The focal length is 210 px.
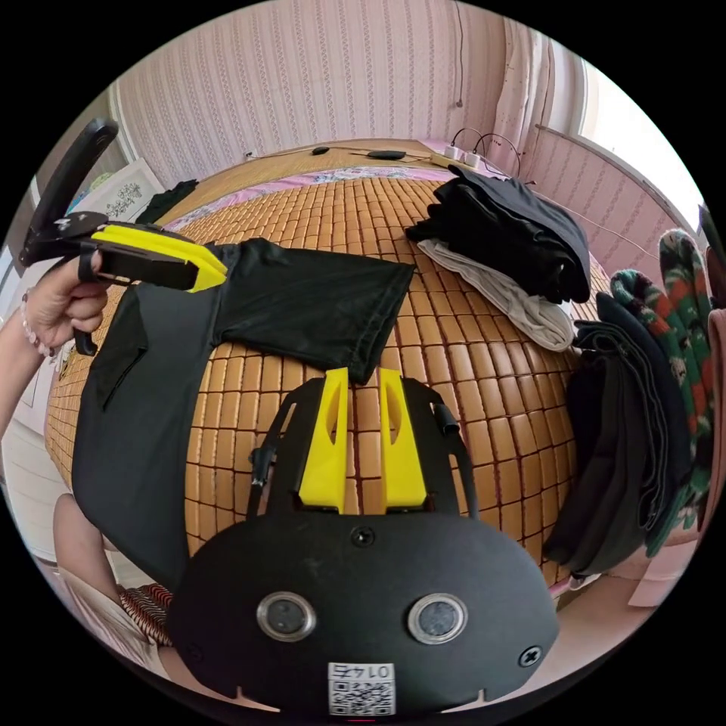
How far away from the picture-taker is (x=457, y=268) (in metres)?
0.218

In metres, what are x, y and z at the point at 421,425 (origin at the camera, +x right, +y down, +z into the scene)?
(0.023, 0.022, 0.081)

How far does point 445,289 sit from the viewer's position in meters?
0.217

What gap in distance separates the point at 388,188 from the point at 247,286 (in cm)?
36.4

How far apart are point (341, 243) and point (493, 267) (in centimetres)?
20.0

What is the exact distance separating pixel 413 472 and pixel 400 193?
1.579 feet

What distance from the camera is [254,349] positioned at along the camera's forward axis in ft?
0.631

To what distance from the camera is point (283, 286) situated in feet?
0.740

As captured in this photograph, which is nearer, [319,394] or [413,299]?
[319,394]

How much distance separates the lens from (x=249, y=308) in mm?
213

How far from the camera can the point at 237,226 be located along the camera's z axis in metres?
0.326

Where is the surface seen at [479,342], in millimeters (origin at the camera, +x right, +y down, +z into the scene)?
(110, -26, 185)

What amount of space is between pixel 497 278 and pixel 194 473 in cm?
38.0

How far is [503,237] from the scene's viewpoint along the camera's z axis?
162 mm

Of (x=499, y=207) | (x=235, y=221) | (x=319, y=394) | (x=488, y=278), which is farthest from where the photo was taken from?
(x=235, y=221)

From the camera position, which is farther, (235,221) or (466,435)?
(235,221)

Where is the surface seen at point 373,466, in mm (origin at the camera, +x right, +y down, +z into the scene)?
(7, 70, 145)

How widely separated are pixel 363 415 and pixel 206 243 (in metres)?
0.468

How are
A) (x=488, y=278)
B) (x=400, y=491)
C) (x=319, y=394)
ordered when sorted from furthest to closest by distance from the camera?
(x=488, y=278), (x=319, y=394), (x=400, y=491)

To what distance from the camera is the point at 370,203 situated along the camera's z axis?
0.318 m

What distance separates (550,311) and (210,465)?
366mm

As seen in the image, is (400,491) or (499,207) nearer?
(400,491)

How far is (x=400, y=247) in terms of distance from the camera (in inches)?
9.90
